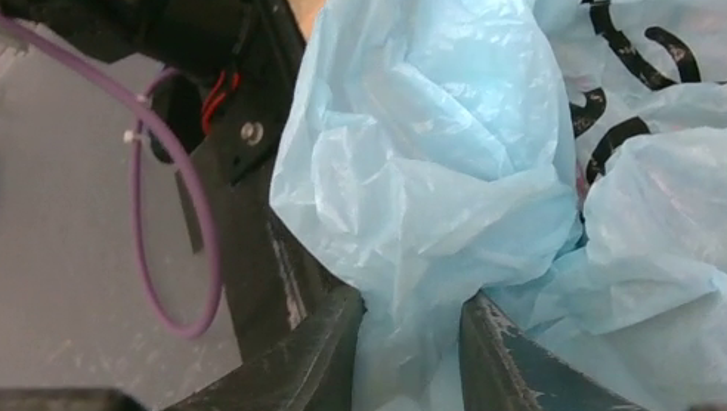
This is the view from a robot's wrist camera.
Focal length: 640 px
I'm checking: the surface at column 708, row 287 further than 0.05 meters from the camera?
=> Yes
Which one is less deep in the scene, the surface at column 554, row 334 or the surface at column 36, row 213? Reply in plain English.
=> the surface at column 554, row 334
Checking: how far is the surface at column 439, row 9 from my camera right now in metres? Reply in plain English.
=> About 0.143 meters.
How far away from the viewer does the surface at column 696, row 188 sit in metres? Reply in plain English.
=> Looks like 0.127 meters.
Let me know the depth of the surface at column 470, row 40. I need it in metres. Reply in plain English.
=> Approximately 0.139 meters.
